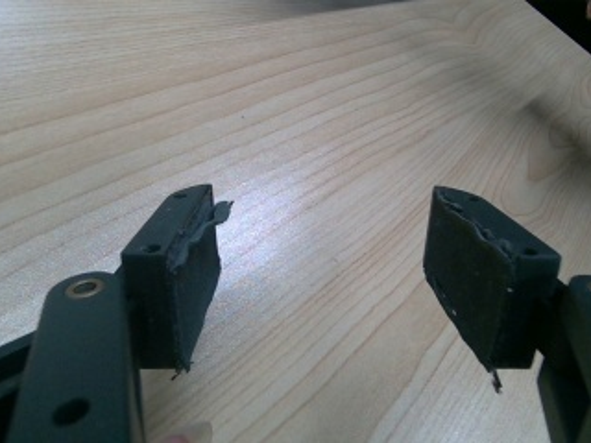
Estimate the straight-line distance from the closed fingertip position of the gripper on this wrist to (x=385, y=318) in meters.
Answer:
0.048

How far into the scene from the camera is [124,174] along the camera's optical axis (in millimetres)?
133

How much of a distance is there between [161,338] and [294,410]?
2.16 inches

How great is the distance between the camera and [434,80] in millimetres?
250

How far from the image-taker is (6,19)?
150mm

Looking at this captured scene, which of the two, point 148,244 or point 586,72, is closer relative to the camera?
point 148,244

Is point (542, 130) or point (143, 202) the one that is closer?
point (143, 202)

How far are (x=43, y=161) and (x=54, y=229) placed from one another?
0.083 feet

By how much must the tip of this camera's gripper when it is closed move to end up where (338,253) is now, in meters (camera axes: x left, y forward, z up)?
(-0.006, 0.037, -0.010)

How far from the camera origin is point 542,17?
415 mm

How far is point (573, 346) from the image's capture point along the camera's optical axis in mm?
64

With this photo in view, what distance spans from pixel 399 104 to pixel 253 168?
0.107 m

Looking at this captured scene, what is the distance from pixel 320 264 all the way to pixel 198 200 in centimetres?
6.3

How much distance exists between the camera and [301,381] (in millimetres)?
118

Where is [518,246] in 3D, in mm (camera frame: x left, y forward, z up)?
(-41, 74, -5)

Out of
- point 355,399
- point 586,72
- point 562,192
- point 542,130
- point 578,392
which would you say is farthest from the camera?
point 586,72

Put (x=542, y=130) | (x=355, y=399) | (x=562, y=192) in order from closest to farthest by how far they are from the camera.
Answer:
(x=355, y=399)
(x=562, y=192)
(x=542, y=130)

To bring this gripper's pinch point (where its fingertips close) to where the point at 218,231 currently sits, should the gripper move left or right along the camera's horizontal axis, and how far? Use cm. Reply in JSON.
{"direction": "left", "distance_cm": 3.6}

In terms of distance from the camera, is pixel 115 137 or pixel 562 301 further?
pixel 115 137

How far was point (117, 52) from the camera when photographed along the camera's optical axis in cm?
16.2

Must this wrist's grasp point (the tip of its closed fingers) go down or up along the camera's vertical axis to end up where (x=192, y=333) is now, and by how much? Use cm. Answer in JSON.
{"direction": "down", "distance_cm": 2.1}

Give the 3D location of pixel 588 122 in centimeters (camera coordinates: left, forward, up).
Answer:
(-22.6, 30.6, 7.6)

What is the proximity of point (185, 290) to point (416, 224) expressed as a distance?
120 millimetres

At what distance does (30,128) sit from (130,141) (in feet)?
0.099

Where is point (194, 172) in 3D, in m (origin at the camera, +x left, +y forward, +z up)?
(0.036, 0.145, 0.018)

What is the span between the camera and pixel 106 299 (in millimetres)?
68

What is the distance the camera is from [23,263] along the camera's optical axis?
0.354 feet
